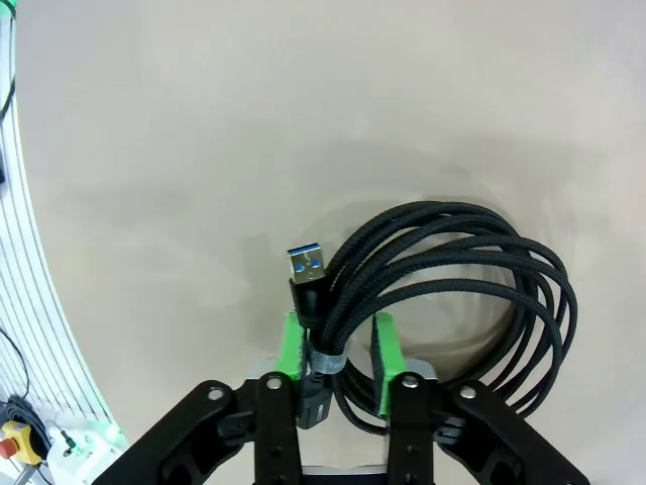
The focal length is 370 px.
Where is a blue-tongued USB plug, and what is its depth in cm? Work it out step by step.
Pixel: (306, 265)
Opposite edges: (290, 266), (323, 261)
Size in the image = √((323 - 290)² + (266 - 261)²) = 33 px
True size ≈ 1.2 cm
Depth = focal length × true size / size in the image = 370 × 1.2 / 33 = 13.5 cm
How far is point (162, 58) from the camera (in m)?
0.147
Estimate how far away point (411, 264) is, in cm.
13.3
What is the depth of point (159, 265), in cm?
18.3
